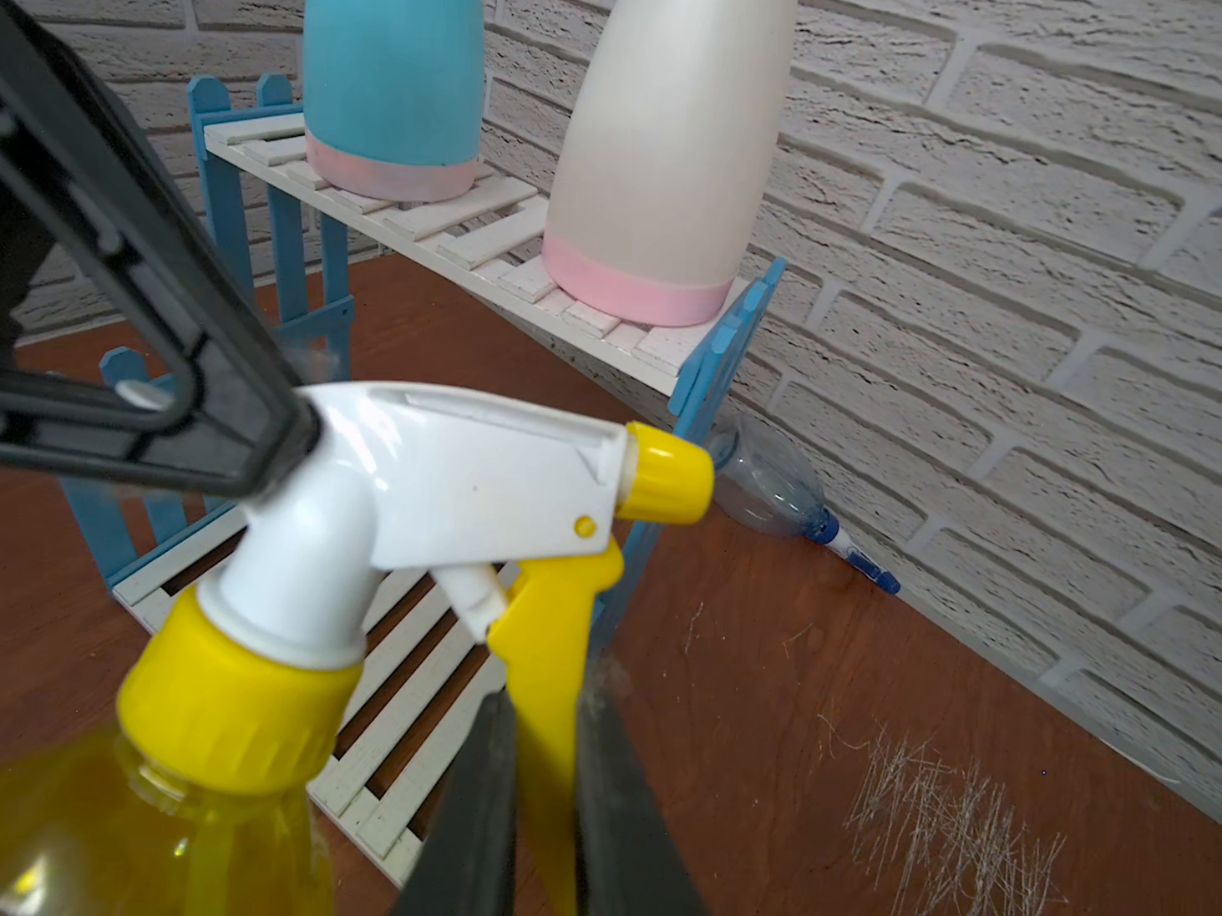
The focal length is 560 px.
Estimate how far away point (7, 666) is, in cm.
34.2
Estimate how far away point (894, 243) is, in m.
0.473
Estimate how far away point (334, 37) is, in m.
0.241
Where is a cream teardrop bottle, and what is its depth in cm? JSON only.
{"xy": [659, 183], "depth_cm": 20.5}
